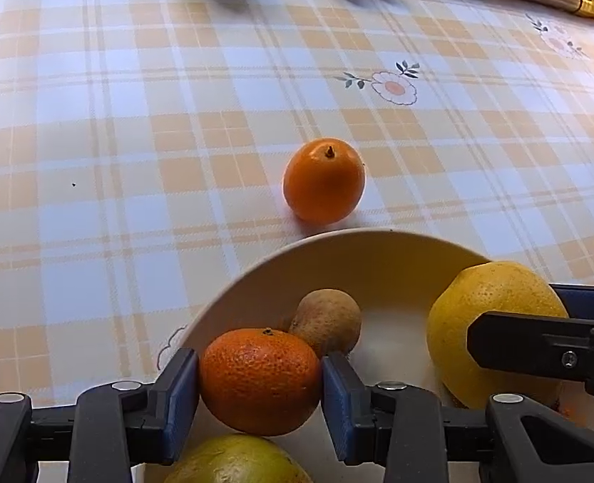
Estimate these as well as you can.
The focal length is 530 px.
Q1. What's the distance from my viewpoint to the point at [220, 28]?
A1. 30.5 cm

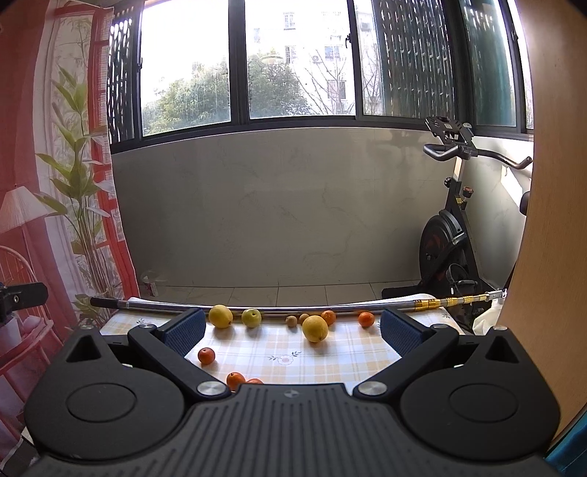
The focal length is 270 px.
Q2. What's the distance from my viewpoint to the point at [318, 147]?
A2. 146.0 cm

